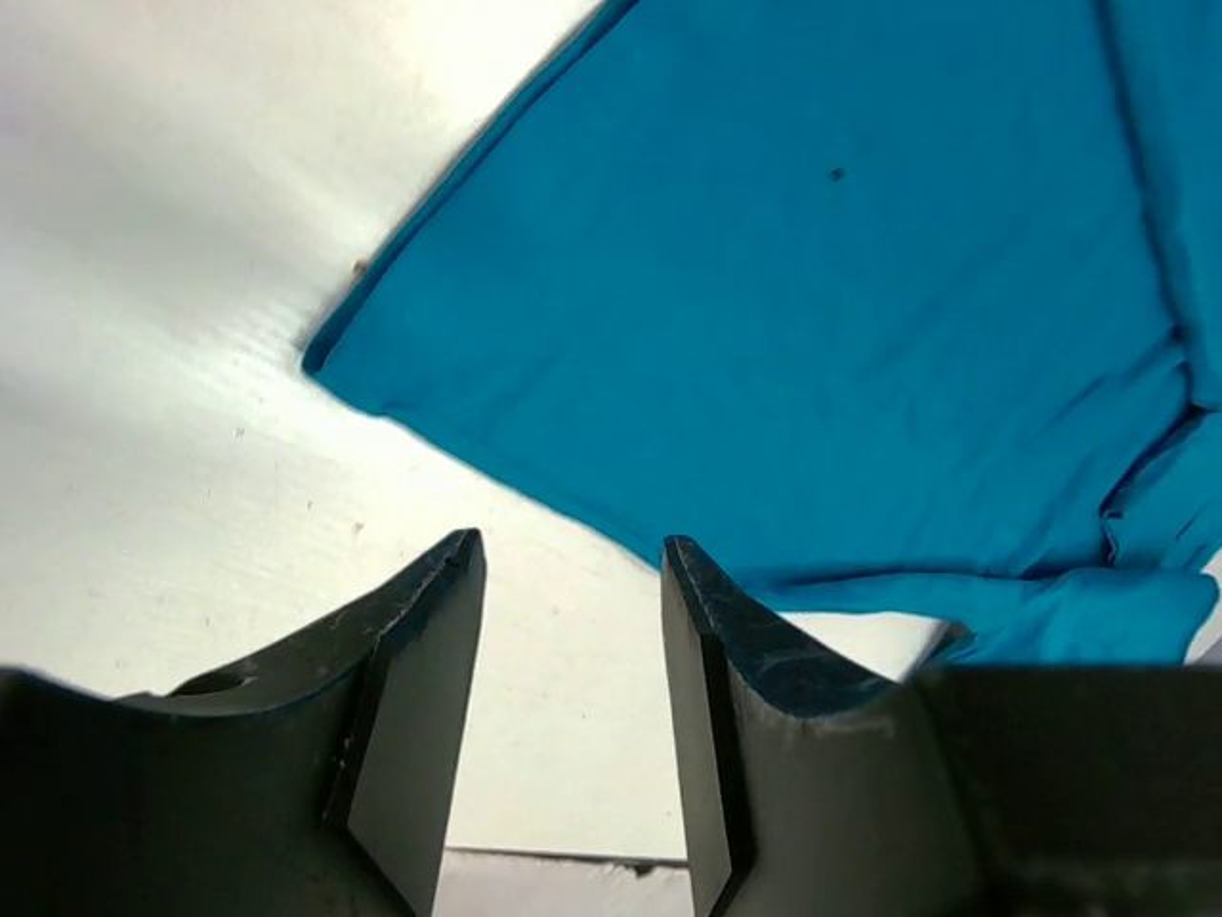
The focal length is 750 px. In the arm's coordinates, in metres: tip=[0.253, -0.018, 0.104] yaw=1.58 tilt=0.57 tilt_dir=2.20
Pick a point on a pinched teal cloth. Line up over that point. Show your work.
Pinched teal cloth: pixel (833, 291)
Spot straight below the gripper: (441, 383)
Offset right in the image ≈ 0.140 m
Offset up in the image ≈ 0.006 m
Image right, in the arm's axes = (cos(yaw), sin(yaw)) = (cos(1.58), sin(1.58)) = (-0.009, 1.000)
Image up, in the arm's axes = (-sin(yaw), cos(yaw)) = (-1.000, -0.009)
Move = offset right × image right + offset up × image up = 0.140 × (-0.009, 1.000) + 0.006 × (-1.000, -0.009) = (-0.007, 0.140) m
Goal = tip + move = (0.253, -0.018) + (-0.007, 0.140) = (0.246, 0.122) m
Length of the move = √((-0.007)² + 0.140²) = 0.140 m
Lined up already (within 0.02 m)? 0.140 ≥ 0.02, so no
